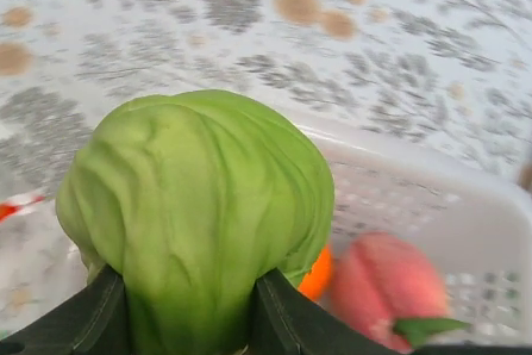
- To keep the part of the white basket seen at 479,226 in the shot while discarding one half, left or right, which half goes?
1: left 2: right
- 1: left
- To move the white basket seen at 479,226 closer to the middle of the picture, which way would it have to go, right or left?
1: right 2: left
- 2: left
